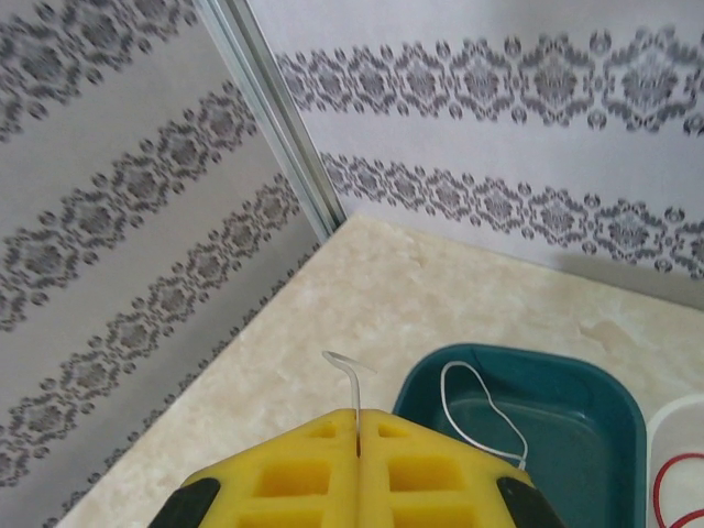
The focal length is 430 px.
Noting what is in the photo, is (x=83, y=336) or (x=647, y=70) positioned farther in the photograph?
(x=83, y=336)

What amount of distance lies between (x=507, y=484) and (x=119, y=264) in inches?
19.63

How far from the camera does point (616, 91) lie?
0.966ft

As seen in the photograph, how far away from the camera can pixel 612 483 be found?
30.1 centimetres

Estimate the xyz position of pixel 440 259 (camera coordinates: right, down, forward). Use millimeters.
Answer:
(105, -12, 518)

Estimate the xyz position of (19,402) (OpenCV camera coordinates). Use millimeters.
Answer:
(-342, 137, 439)

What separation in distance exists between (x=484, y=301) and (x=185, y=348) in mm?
379

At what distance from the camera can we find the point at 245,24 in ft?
1.541

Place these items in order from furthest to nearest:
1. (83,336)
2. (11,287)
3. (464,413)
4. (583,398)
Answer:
1. (83,336)
2. (11,287)
3. (464,413)
4. (583,398)

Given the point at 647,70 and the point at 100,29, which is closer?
the point at 647,70

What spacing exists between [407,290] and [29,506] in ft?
1.590

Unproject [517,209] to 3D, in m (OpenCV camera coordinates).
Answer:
(0.164, -0.059, 0.429)

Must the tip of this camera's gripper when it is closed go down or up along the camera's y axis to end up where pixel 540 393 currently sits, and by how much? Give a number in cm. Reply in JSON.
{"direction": "down", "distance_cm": 6.5}

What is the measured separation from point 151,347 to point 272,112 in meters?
0.324

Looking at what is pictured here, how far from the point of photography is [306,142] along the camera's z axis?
1.868 feet

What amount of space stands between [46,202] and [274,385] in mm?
289

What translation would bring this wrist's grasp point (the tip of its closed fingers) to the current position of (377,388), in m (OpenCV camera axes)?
(0.025, 0.083, 0.335)

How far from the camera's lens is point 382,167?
51.9 cm

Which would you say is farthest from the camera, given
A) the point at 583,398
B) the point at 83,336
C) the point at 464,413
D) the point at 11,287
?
the point at 83,336

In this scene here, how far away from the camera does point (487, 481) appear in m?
0.063

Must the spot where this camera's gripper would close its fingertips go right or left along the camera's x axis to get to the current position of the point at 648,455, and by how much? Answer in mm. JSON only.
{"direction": "right", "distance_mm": 177}

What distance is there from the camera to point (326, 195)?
628 mm

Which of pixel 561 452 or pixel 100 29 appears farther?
pixel 100 29

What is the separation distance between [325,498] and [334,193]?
587mm

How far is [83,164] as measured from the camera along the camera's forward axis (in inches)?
16.61

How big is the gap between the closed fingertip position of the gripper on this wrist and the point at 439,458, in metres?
0.027

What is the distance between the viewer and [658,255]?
362 mm
